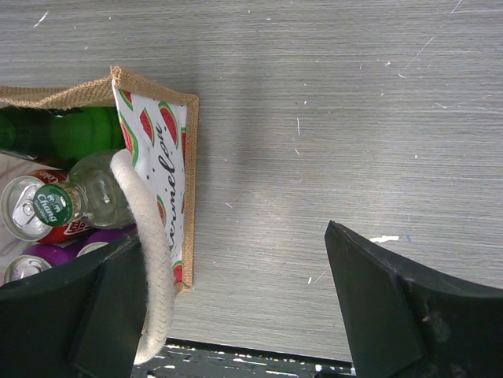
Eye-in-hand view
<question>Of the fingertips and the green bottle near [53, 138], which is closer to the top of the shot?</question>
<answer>The green bottle near [53, 138]</answer>
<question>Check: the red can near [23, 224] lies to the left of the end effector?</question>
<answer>Yes</answer>
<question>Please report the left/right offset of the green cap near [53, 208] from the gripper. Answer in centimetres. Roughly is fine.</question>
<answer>Left: 12 centimetres</answer>
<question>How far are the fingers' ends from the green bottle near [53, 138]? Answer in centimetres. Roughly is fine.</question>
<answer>17 centimetres</answer>
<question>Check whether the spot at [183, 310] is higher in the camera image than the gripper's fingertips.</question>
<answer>No</answer>
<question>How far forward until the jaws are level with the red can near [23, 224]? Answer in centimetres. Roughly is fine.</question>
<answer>6 centimetres</answer>
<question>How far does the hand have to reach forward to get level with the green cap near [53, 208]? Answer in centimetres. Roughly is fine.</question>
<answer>3 centimetres</answer>
